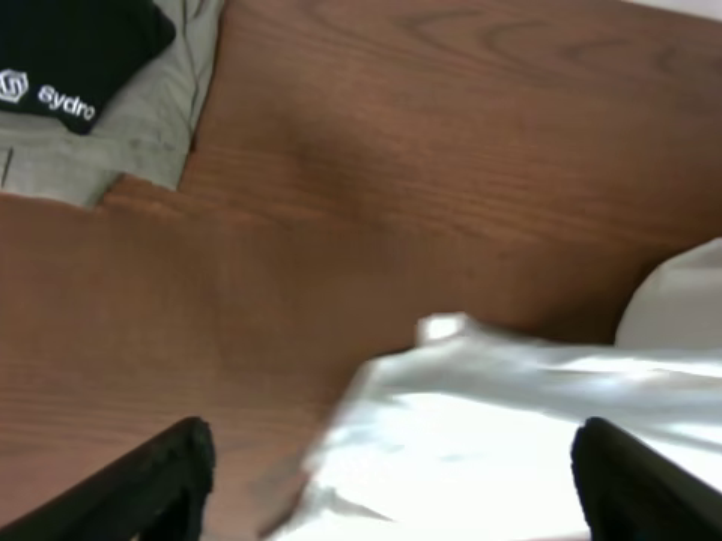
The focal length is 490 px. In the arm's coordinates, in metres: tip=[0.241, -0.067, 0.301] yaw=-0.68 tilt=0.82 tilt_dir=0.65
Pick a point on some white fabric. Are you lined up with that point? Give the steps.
White fabric: pixel (438, 465)
Where the gripper would land if it went straight down: (293, 441)
Offset right in the image ≈ 0.115 m
Offset up in the image ≈ -0.016 m
Image right, in the arm's axes = (cos(yaw), sin(yaw)) = (cos(-0.68), sin(-0.68)) = (0.778, -0.629)
Image up, in the arm's axes = (-sin(yaw), cos(yaw)) = (0.629, 0.778)
Move = offset right × image right + offset up × image up = 0.115 × (0.778, -0.629) + (-0.016) × (0.629, 0.778) = (0.079, -0.085) m
New position = tip + move = (0.241, -0.067) + (0.079, -0.085) = (0.320, -0.152) m
Length of the move = √(0.079² + (-0.085)²) = 0.116 m
Lined up (within 0.02 m)? 0.116 ≥ 0.02, so no
